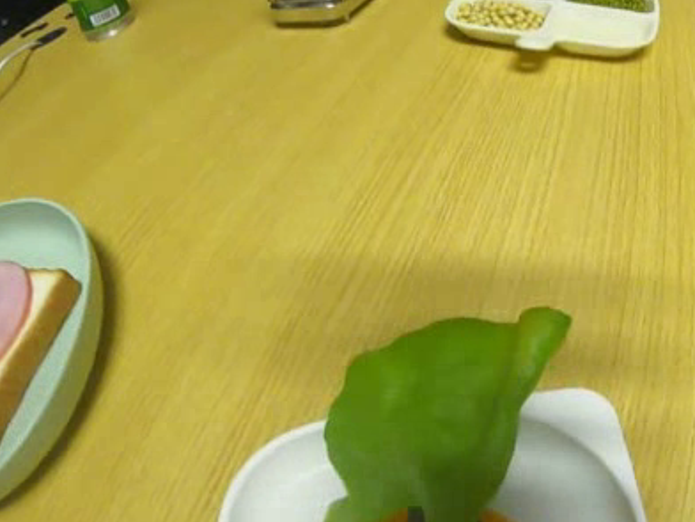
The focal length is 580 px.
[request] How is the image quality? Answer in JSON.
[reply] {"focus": "slightly soft", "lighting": "indoor, adequate", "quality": "low resolution"}
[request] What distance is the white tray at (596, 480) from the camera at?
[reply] The distance from the camera to the white tray at (596, 480) is 17.4 cm.
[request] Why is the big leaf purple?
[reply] The big leaf isn't purple; it is green.
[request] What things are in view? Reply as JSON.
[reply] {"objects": ["wooden table", "green leaf", "white dish", "pale green plate", "bread with pink slice", "divided white dish", "green-labelled container", "metallic object"]}
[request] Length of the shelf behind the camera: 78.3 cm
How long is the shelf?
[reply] 78.3 cm
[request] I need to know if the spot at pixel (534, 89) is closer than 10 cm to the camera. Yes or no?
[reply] no
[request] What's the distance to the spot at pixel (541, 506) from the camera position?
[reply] Looking through the camera, the spot at pixel (541, 506) is about 17.6 cm away.
